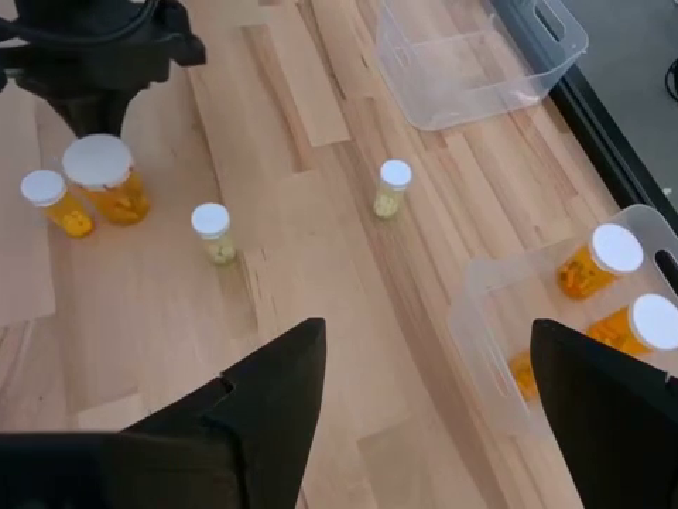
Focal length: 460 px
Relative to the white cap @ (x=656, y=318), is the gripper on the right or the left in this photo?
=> left
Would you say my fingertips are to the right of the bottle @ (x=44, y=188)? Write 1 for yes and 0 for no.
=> 1
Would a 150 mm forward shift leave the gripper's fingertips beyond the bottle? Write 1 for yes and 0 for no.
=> 0
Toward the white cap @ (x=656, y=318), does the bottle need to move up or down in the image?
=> down
